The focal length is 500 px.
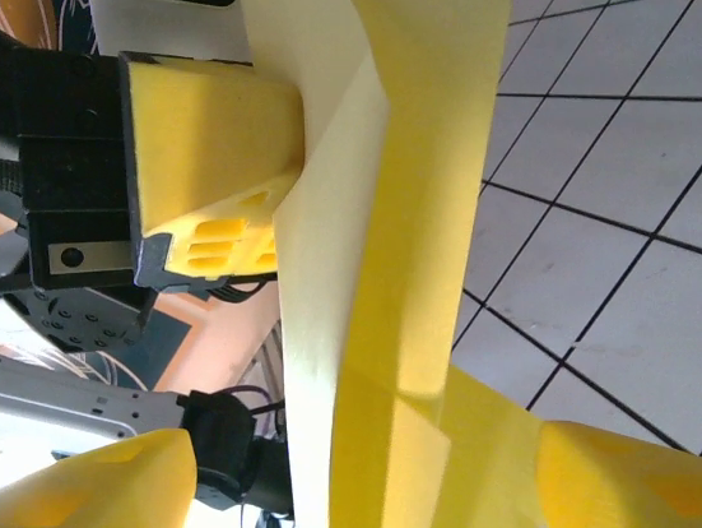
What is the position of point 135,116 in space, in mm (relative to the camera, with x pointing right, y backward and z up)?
(-41, -96, 28)

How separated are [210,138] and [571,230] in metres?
0.345

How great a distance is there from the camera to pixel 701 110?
336 millimetres

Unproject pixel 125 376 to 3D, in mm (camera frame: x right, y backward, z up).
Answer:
(-332, -736, -166)

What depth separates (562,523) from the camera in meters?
0.077

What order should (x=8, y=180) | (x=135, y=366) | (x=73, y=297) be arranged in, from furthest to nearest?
(x=135, y=366), (x=73, y=297), (x=8, y=180)

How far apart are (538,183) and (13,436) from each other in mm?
477

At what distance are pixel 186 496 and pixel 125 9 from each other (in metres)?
0.135

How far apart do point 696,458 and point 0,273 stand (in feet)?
1.038

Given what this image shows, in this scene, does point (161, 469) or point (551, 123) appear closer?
point (161, 469)

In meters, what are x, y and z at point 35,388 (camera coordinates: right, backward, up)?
(-0.253, -0.399, -0.100)

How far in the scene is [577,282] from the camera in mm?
353

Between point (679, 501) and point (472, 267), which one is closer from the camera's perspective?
point (679, 501)

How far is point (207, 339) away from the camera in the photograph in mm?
764

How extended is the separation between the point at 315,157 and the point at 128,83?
0.133 feet

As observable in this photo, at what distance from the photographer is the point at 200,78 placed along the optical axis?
3.69 inches

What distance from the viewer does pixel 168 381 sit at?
76.7 cm

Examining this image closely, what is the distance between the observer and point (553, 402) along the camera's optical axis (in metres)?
0.323

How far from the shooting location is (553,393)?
1.070ft

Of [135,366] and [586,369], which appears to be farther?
[135,366]

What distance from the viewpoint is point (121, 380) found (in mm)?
735

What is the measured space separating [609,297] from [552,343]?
48mm

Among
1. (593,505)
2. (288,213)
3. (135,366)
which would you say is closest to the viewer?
(593,505)
